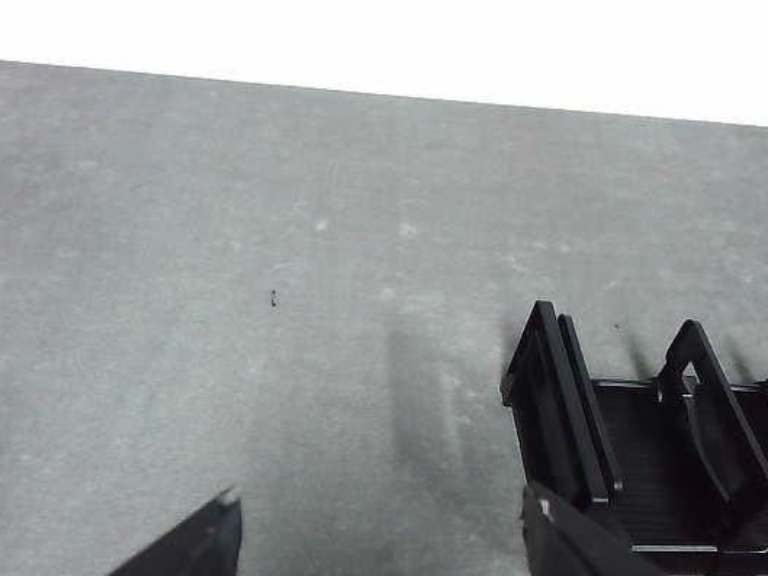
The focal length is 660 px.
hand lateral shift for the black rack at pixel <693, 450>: right 6.6 inches
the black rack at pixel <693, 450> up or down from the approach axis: down
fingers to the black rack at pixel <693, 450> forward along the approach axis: 8.5 inches
